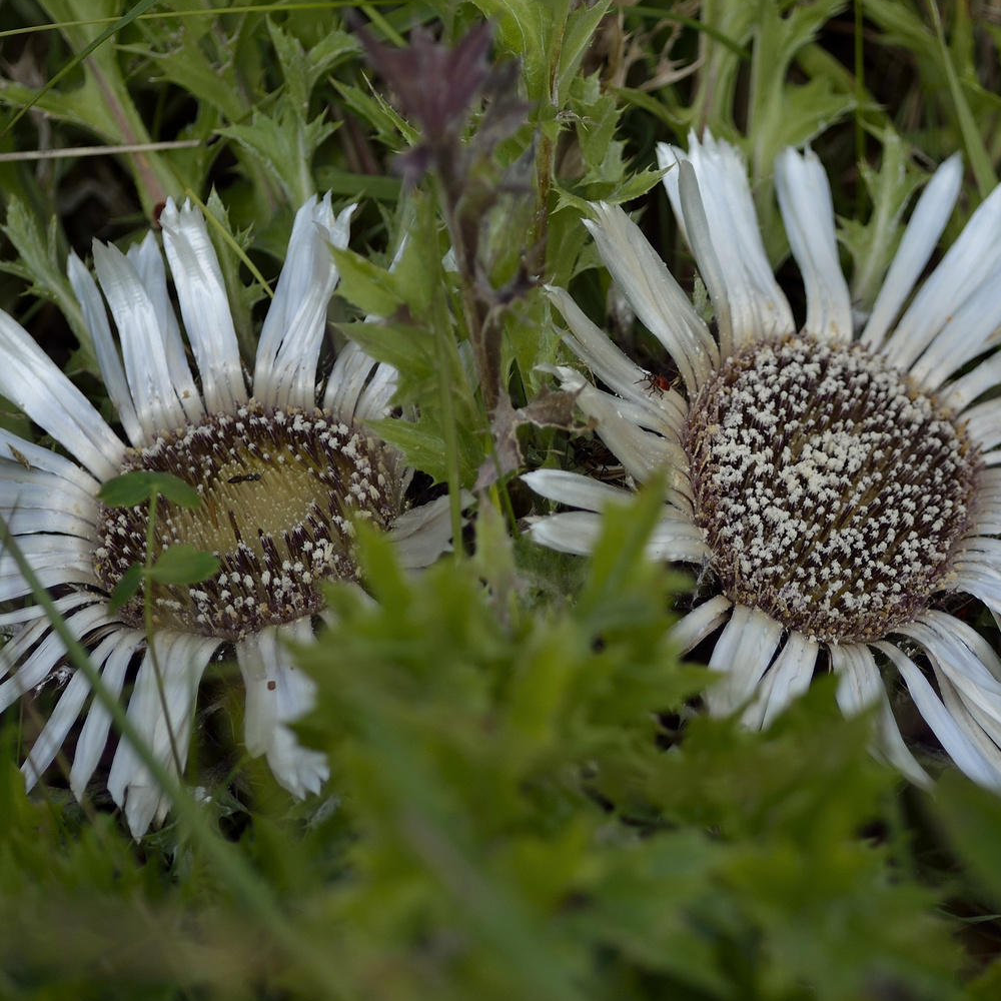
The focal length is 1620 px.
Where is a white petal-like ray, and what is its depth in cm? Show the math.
Location: (726, 240)
Opposite edges: (689, 138), (761, 339)
Size in the image = sqrt((761 - 689)^2 + (339 - 138)^2) = 214 px
True size ≈ 1.7 cm
Depth = focal length * true size / size in the image = 1620 * 1.7 / 214 = 12.9 cm
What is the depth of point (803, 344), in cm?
13.6
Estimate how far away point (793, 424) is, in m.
0.130
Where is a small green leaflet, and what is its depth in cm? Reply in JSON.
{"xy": [167, 572], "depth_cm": 11.0}
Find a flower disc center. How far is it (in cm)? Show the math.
Location: (829, 485)
Opposite edges: (742, 353), (912, 617)
Size in the image = sqrt((912 - 742)^2 + (617 - 353)^2) = 314 px
True size ≈ 2.5 cm
Depth = focal length * true size / size in the image = 1620 * 2.5 / 314 = 12.9 cm
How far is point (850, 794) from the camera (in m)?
0.088
